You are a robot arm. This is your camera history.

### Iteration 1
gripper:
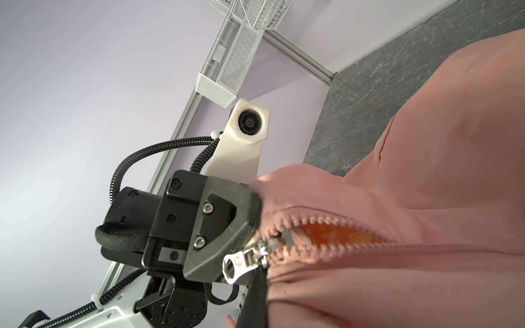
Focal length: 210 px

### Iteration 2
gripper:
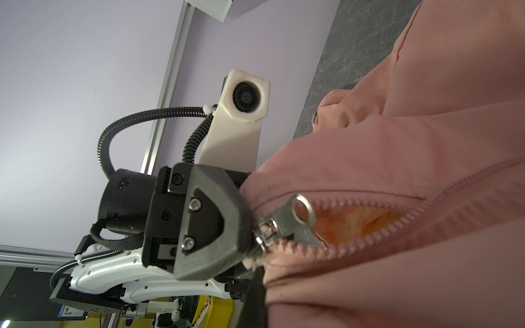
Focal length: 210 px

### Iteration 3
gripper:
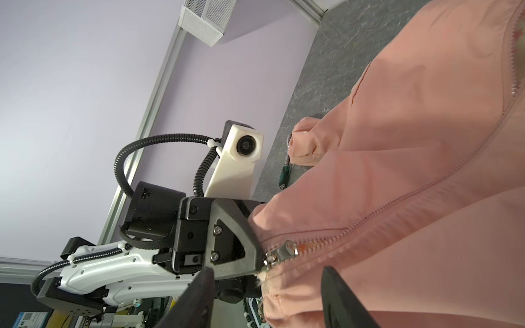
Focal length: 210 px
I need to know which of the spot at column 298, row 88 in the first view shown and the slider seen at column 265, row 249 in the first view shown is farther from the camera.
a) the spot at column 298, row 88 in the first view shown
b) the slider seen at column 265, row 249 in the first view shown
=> a) the spot at column 298, row 88 in the first view shown
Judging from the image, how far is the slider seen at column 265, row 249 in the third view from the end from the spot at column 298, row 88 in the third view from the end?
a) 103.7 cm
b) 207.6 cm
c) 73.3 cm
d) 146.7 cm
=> c) 73.3 cm
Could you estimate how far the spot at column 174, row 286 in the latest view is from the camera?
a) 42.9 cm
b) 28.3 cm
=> a) 42.9 cm
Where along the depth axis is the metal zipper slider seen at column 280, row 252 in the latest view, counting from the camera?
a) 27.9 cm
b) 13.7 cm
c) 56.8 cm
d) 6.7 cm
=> b) 13.7 cm
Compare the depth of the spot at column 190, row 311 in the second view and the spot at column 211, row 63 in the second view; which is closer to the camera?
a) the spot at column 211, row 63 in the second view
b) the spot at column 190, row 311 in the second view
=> b) the spot at column 190, row 311 in the second view
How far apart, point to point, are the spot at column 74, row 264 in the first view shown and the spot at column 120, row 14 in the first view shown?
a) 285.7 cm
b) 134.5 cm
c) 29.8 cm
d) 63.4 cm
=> d) 63.4 cm
